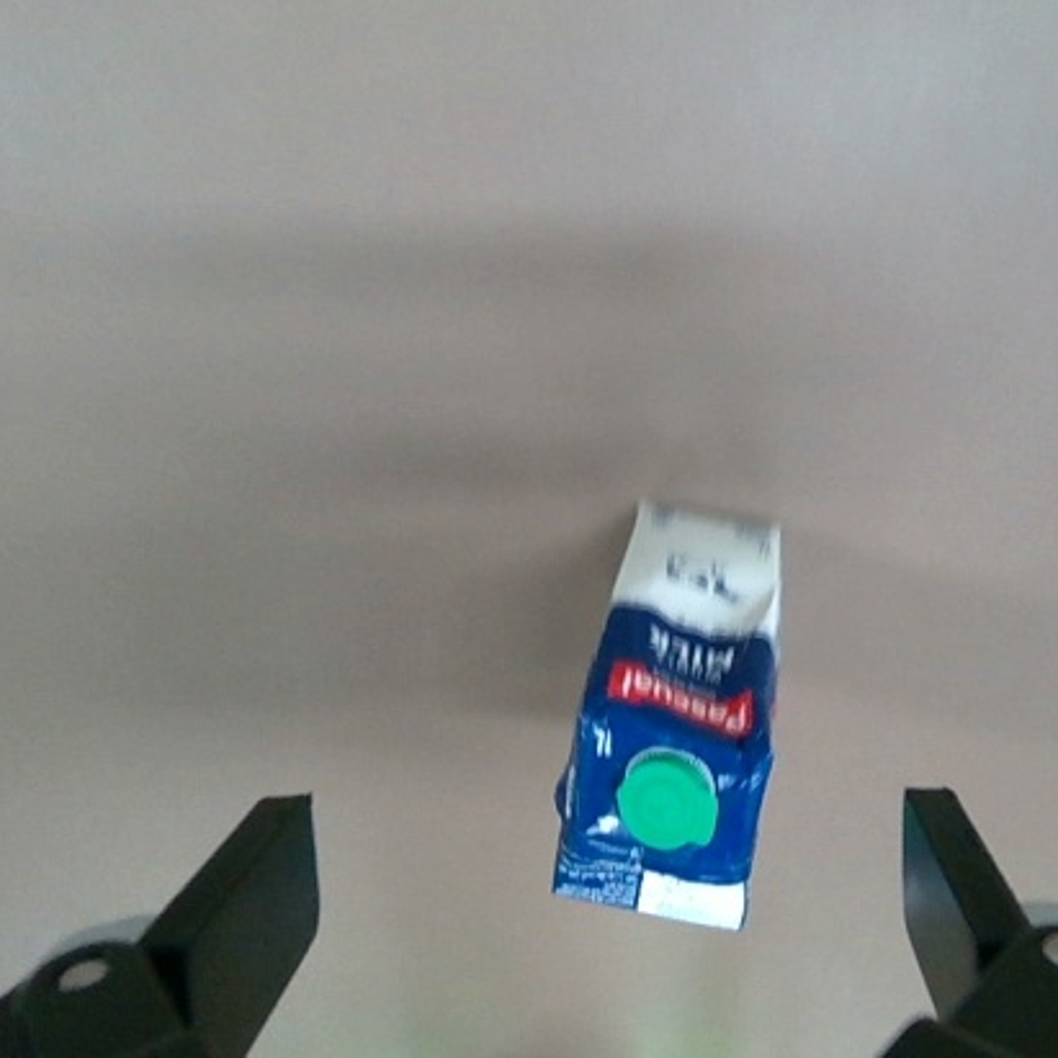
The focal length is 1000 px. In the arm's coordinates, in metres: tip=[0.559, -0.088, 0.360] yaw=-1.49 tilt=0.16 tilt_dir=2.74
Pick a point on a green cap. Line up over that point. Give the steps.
Green cap: pixel (665, 794)
Where the gripper would land: (699, 383)
Error right in the image ≈ -0.004 m
Error up in the image ≈ -0.105 m
Image right, in the arm's axes = (cos(yaw), sin(yaw)) = (cos(-1.49), sin(-1.49)) = (0.081, -0.997)
Image up, in the arm's axes = (-sin(yaw), cos(yaw)) = (0.997, 0.081)
Move = error right × image right + error up × image up = -0.004 × (0.081, -0.997) + (-0.105) × (0.997, 0.081) = (-0.105, -0.005) m
Target = tip + move = (0.559, -0.088) + (-0.105, -0.005) = (0.454, -0.093) m
Length of the move = √((-0.105)² + (-0.005)²) = 0.105 m
Lined up to begin with (within 0.02 m)? 0.105 ≥ 0.02, so no
